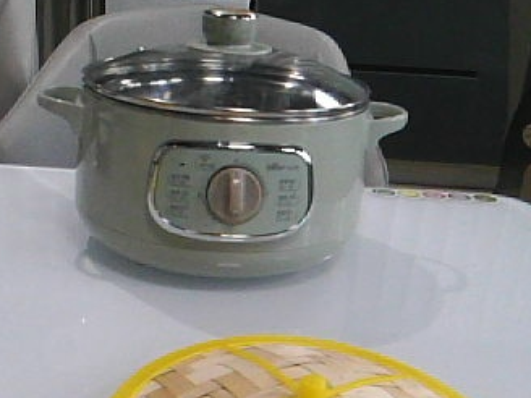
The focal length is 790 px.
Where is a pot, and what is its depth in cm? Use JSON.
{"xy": [227, 152], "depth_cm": 56.3}
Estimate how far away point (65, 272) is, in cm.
63.7
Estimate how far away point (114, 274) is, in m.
0.640
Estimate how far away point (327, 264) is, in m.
0.688
